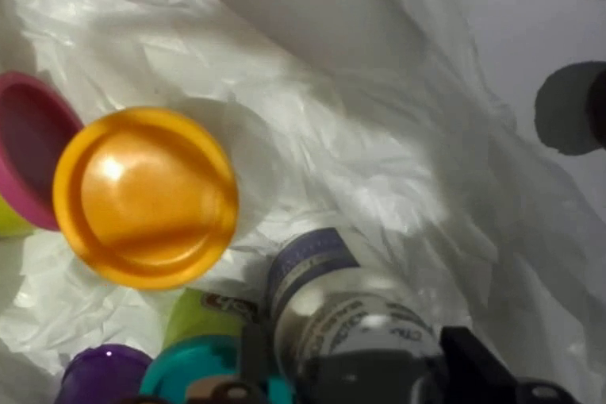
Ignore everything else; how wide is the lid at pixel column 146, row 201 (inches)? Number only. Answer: 1.9
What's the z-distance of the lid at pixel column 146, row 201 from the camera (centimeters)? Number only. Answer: 16.0
